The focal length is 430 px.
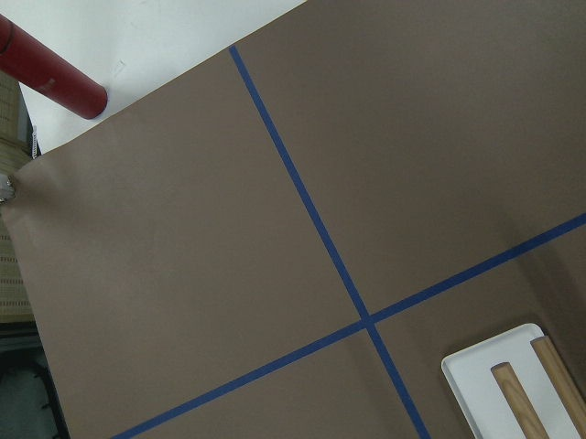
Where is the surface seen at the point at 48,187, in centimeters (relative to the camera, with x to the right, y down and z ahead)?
(-34.6, -4.8, 60.1)

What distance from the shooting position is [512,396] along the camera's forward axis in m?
0.310

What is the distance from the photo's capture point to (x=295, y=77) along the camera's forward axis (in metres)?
0.544

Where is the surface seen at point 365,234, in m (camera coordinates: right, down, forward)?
(0.083, 0.015, 0.490)

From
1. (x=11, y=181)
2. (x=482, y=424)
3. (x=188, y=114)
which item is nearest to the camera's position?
(x=482, y=424)

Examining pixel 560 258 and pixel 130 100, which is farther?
pixel 130 100

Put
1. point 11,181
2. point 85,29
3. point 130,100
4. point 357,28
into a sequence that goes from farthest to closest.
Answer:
point 85,29 > point 130,100 > point 11,181 > point 357,28

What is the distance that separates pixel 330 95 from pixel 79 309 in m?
0.427

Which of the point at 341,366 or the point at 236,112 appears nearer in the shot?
the point at 341,366

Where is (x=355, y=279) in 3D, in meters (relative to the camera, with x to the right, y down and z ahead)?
(0.071, 0.065, 0.484)

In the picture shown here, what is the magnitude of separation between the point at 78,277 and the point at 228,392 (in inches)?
10.04

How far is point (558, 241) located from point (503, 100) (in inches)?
6.60

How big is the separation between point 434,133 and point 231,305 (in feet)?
1.027

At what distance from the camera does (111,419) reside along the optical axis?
52.3cm

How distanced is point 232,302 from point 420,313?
8.58 inches

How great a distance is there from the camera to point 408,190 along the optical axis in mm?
487

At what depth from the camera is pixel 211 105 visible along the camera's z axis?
56.4cm

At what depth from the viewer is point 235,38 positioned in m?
0.678

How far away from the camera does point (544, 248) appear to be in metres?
0.445

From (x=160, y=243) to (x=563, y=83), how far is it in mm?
509

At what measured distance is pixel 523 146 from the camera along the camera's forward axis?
0.467 metres

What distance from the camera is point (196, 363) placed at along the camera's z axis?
0.511 metres

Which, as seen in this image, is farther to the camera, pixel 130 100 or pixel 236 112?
pixel 130 100
